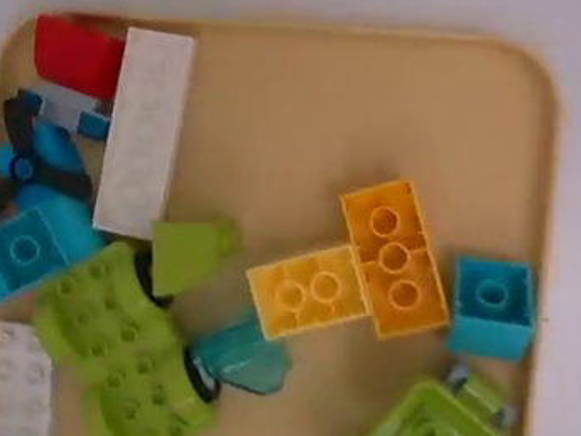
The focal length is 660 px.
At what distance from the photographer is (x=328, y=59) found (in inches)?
12.08

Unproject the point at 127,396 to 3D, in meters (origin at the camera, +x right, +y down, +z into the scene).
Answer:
(-0.077, 0.083, 0.316)

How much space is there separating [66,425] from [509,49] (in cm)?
28.2

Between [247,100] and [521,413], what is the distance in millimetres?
193

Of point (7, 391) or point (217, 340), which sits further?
point (7, 391)

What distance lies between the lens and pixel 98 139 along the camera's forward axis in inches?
12.56

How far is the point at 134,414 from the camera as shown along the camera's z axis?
1.041ft

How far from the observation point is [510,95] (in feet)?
0.976

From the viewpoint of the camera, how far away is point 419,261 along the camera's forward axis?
0.293 metres

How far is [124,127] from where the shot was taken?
0.309m

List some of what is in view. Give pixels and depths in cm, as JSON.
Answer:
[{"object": "small teal block", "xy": [494, 306], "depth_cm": 28.6}, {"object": "long white block", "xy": [144, 136], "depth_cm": 30.8}]

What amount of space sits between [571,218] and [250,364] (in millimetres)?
159

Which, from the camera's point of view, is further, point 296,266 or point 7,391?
point 7,391

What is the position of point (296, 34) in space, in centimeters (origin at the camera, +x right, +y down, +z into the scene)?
(0.3, -8.7, 30.7)

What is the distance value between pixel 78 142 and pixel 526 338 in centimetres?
22.7

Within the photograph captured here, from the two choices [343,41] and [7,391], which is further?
[7,391]

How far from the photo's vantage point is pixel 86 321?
313 millimetres

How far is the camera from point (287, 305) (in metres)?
0.298
